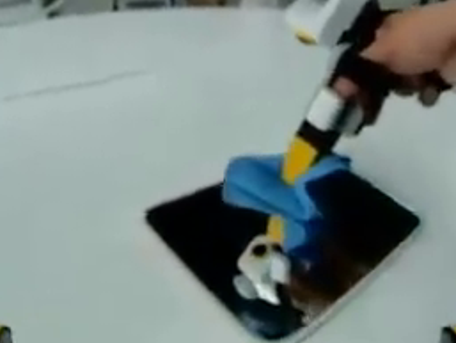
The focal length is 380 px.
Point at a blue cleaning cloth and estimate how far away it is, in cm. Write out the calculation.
Location: (252, 183)
Edge pixels: (225, 172), (316, 207)
Size in pixels = sqrt((316 - 225)**2 + (207 - 172)**2) = 97 px
Real size ~ 9.2 cm
Distance from the camera = focal length * real size / size in pixels = 380 * 9.2 / 97 = 36.0 cm
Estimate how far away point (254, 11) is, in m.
1.395
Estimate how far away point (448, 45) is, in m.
0.233
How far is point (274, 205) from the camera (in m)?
0.334
